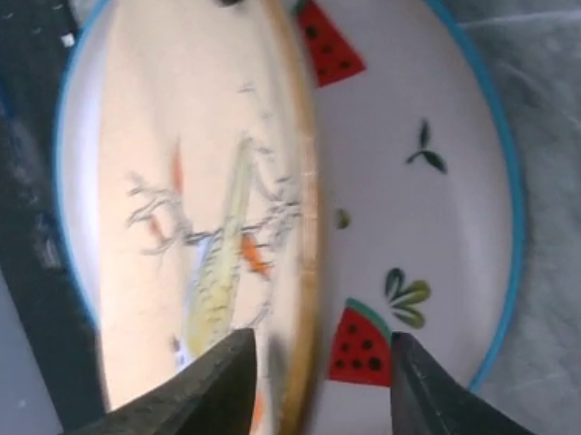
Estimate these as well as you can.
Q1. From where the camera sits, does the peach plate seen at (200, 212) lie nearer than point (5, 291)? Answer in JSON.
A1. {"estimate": true}

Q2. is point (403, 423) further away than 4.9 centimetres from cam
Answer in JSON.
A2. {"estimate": true}

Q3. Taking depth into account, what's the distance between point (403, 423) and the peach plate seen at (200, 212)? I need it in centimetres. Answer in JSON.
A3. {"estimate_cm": 10}

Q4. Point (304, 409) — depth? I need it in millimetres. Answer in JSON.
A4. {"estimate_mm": 117}

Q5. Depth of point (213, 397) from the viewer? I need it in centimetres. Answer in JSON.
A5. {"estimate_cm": 10}

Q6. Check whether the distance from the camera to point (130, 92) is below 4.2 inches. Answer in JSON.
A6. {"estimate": false}

